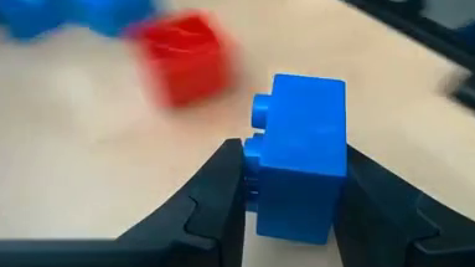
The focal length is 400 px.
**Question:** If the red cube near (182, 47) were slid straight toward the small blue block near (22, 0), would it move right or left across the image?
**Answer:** Left.

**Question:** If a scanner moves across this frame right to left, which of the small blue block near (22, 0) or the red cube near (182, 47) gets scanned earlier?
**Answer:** The red cube.

